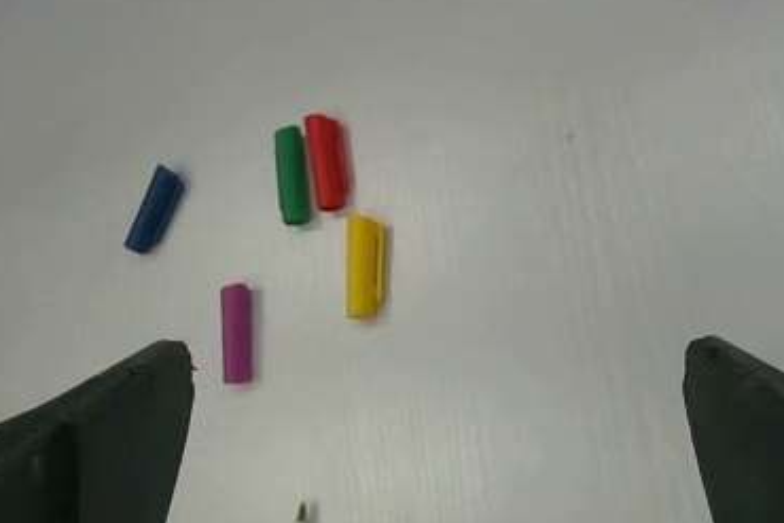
Q1. Is the red cap at x=327, y=149 currently to the left of your hand?
A1. Yes

Q2. To get the yellow cap at x=365, y=233 over to the purple cap at x=238, y=299, would it have to go right or left in the image?
A2. left

Q3. Down or up in the picture: which way must the purple cap at x=238, y=299 go to end up at the green cap at x=293, y=183?
A3. up

Q4. Which way do we move the green cap at x=293, y=183 to line it up with the gripper, right or left in the photo?
A4. right

